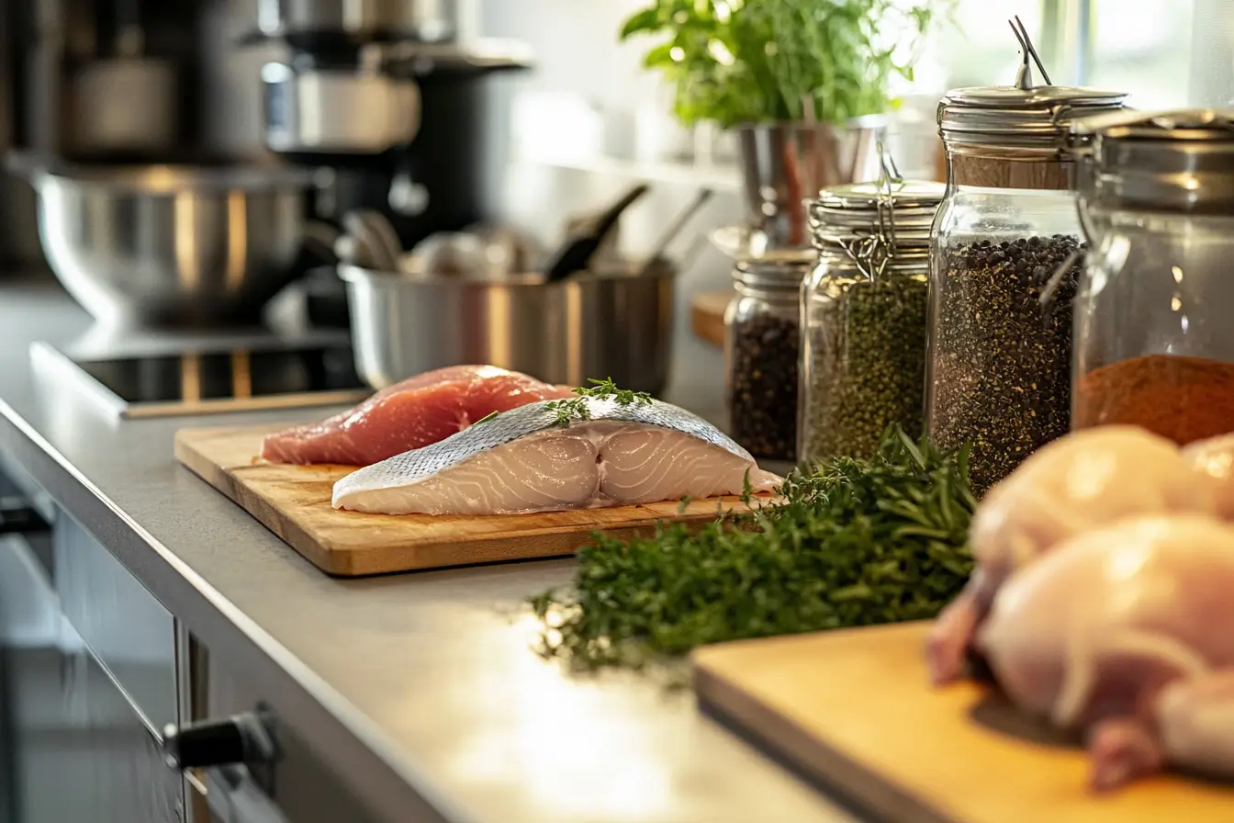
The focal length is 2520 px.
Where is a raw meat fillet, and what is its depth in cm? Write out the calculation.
Position in the image: (559, 464)
Edge pixels: (337, 482), (745, 449)
Apparent size = √((745 − 337)² + (482 − 449)²) = 409 px
Physical size ≈ 20.5 cm
Distance = focal length × physical size ÷ apparent size = 2520 × 20.5 ÷ 409 = 126.3 cm
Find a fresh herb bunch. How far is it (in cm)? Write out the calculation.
Position in the image: (775, 564)
Edge pixels: (542, 635), (975, 505)
Apparent size = √((975 − 542)² + (635 − 505)²) = 452 px
Physical size ≈ 19.5 cm
Distance = focal length × physical size ÷ apparent size = 2520 × 19.5 ÷ 452 = 108.7 cm
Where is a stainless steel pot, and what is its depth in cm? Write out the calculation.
Position in the image: (515, 326)
Edge pixels: (352, 321), (670, 328)
Apparent size = √((670 − 352)² + (328 − 321)²) = 318 px
Physical size ≈ 20.8 cm
Distance = focal length × physical size ÷ apparent size = 2520 × 20.8 ÷ 318 = 164.8 cm
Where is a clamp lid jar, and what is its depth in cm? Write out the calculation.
Position in the image: (1007, 269)
Edge pixels: (981, 491), (1026, 32)
Apparent size = √((1026 − 981)² + (491 − 32)²) = 461 px
Physical size ≈ 22.4 cm
Distance = focal length × physical size ÷ apparent size = 2520 × 22.4 ÷ 461 = 122.4 cm
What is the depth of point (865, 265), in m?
1.33
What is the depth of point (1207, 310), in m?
1.15
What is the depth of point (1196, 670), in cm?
90.9
